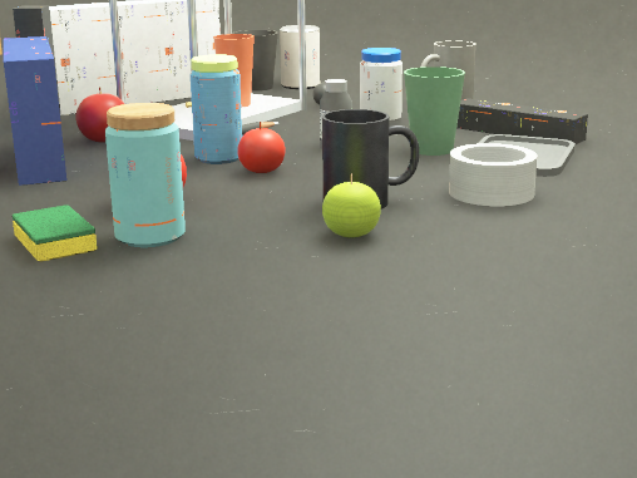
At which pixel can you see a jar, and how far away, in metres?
(381,80), 1.422 metres

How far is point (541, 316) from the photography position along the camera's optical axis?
30.53 inches

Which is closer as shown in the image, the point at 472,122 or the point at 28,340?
the point at 28,340

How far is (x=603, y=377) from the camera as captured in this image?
2.221ft

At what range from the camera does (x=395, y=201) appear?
42.39 inches

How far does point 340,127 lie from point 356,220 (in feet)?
0.420

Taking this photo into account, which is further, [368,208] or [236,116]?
[236,116]

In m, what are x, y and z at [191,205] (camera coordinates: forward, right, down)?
(1.074, -0.147, -0.039)

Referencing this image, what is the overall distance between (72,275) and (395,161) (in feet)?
1.691

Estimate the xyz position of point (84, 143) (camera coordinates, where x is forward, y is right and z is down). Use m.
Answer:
(1.355, -0.342, -0.139)

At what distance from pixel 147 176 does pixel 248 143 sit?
27.2cm

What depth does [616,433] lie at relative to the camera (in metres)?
0.606

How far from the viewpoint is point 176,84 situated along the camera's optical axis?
5.383 ft

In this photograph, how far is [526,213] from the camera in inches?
40.46

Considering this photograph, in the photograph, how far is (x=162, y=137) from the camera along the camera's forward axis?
2.979 ft

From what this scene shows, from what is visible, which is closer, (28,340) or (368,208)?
(28,340)

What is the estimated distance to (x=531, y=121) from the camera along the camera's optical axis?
52.48 inches

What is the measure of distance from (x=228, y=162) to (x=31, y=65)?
279 millimetres
